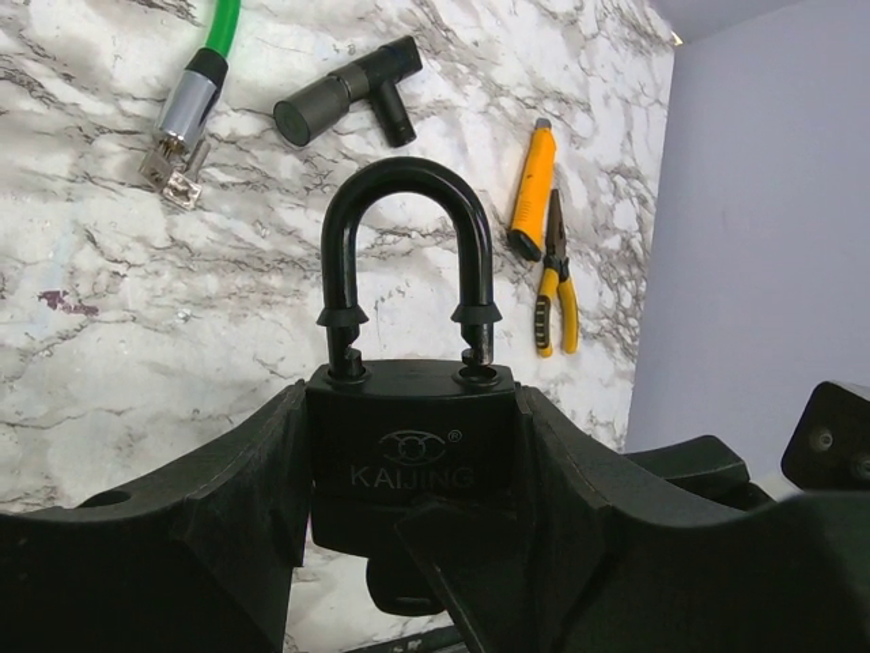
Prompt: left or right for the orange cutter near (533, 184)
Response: My answer: right.

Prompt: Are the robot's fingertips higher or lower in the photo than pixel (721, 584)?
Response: The robot's fingertips are higher in the photo.

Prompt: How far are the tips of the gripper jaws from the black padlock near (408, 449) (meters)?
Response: The black padlock near (408, 449) is 0.021 m away.

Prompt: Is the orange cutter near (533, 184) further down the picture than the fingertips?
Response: No.

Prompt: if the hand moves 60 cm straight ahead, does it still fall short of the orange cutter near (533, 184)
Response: No.

